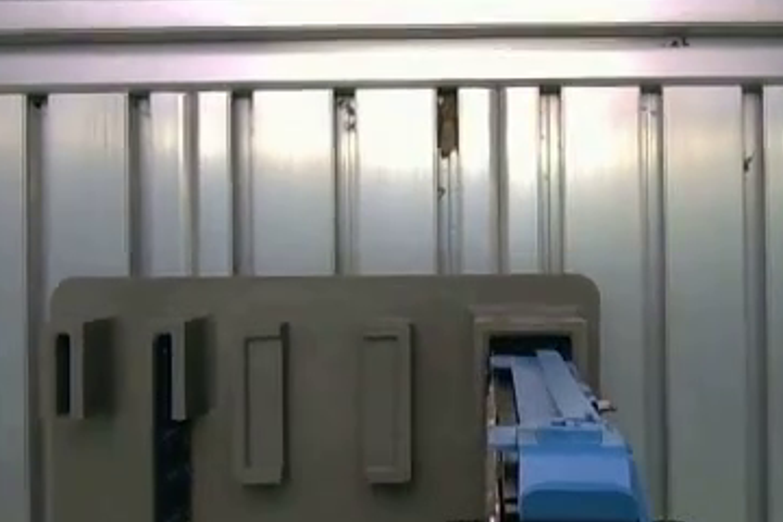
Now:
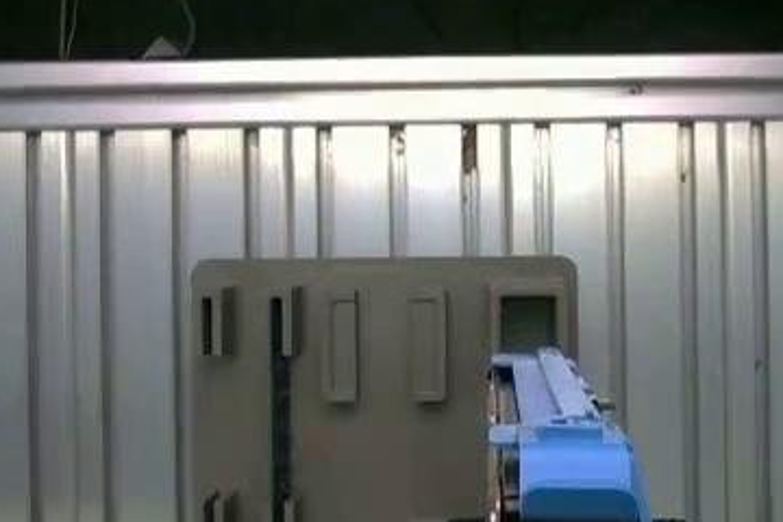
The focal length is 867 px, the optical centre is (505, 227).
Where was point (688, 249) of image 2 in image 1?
[755, 265]
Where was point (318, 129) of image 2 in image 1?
[234, 94]
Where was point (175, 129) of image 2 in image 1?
[31, 94]
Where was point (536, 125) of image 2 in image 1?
[542, 89]
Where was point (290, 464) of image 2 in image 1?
out of view
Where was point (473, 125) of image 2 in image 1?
[452, 88]
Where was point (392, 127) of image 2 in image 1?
[338, 91]
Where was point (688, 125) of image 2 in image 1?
[754, 90]
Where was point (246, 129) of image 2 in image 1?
[133, 94]
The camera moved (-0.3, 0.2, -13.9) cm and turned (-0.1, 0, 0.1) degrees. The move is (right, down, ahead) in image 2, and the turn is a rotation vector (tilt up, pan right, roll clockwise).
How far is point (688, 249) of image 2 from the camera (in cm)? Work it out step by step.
Same point in image 1: (755, 265)
Lens distortion: small
Without the rotation = (755, 265) rotated by (0.1, 0, -0.1) degrees = (755, 263)
Disparity in x = 755 - 688 = 67 px
Pixels from centre = 755 - 505 = 250 px
Depth = (focal length * move right - pixels from centre * move ahead) / disparity = (867 * (-0.3) - 250 * (-13.9)) / 67 = (-260.1 - (-3475)) / 67 = 3214.9 / 67 = 48.0 cm
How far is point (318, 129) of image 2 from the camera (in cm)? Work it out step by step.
Same point in image 1: (234, 94)
Lens distortion: small
Without the rotation = (234, 94) rotated by (0.1, 0, -0.1) degrees = (234, 93)
Disparity in x = 234 - 318 = -84 px
Pixels from centre = 234 - 505 = -271 px
Depth = (focal length * move right - pixels from centre * move ahead) / disparity = (867 * (-0.3) - (-271) * (-13.9)) / (-84) = (-260.1 - 3766.9) / (-84) = -4027 / (-84) = 47.9 cm
